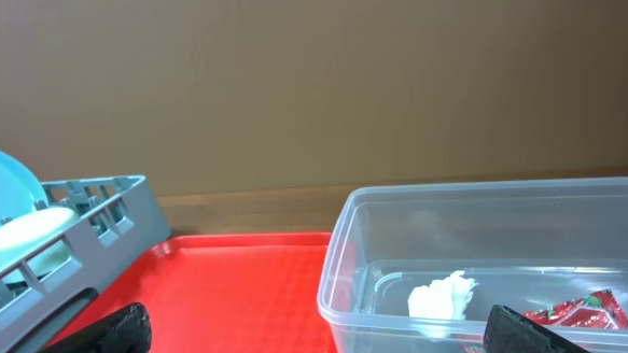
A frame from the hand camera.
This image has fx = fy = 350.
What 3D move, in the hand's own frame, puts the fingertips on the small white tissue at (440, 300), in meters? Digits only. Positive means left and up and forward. -0.100, -0.129, 0.153
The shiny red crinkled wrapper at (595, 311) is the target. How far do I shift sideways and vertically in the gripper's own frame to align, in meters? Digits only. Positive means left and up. -0.223, -0.132
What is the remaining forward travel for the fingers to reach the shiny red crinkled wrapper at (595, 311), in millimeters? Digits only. 144
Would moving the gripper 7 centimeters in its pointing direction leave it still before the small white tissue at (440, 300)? yep
